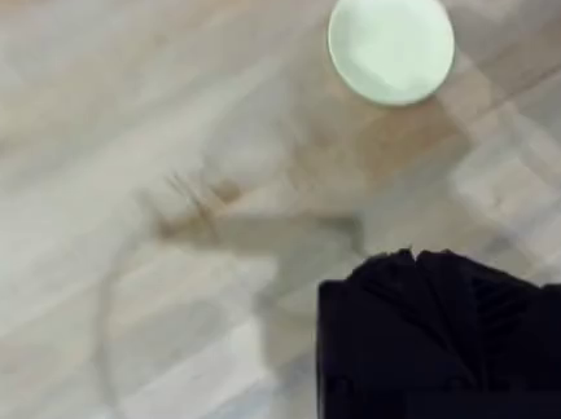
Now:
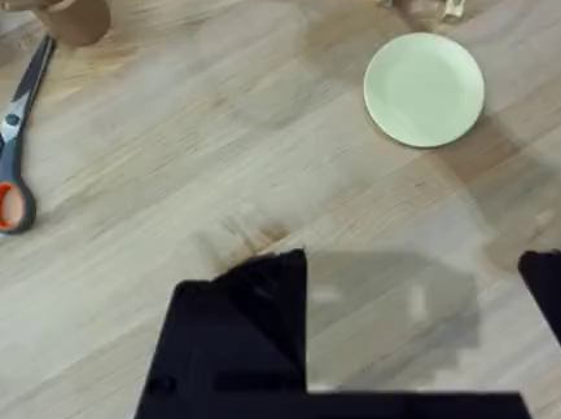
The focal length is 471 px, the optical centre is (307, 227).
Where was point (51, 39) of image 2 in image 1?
out of view
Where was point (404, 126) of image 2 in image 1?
[370, 80]
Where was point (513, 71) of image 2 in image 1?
[484, 28]
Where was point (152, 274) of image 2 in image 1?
[84, 236]
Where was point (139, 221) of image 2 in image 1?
[68, 175]
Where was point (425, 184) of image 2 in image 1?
[390, 144]
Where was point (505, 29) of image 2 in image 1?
out of view
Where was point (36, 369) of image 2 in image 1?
out of view
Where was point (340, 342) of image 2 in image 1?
[296, 311]
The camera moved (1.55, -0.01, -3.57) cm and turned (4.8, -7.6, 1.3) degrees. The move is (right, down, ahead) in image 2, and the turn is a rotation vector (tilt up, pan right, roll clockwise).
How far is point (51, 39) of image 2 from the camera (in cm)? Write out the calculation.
Match in image 1: out of view, so can't triangulate
Depth ≈ 46.5 cm
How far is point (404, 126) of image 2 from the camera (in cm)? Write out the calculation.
Match in image 1: (370, 80)
Lens distortion: small
Without the rotation = (370, 80) rotated by (-4.8, 7.6, -1.3) degrees = (430, 117)
Shift in x = 430 − 404 = 26 px
Pixels from centre = 430 − 307 = 123 px
Depth = (focal length × move right − pixels from centre × move ahead) / shift = (471 × 1.55 − 123 × (-3.57)) / 26 = (730.05 − (-439.11)) / 26 = 1169.16 / 26 = 45.0 cm
